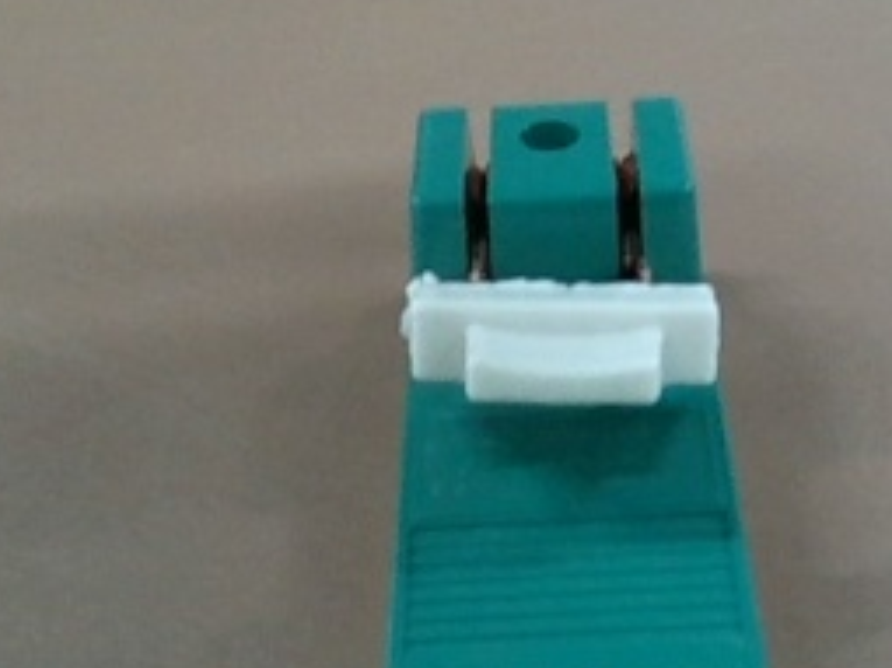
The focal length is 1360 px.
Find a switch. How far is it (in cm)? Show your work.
Position in the image: (575, 543)
Opposite edges: (401, 476), (733, 467)
Span in the image = √((733 - 401)² + (476 - 467)²) = 332 px
Real span ≈ 4.2 cm
Distance = focal length · real span / span in the image = 1360 · 4.2 / 332 = 17.2 cm
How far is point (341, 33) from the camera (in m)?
0.340
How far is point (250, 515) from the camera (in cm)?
21.4
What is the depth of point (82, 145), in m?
0.303
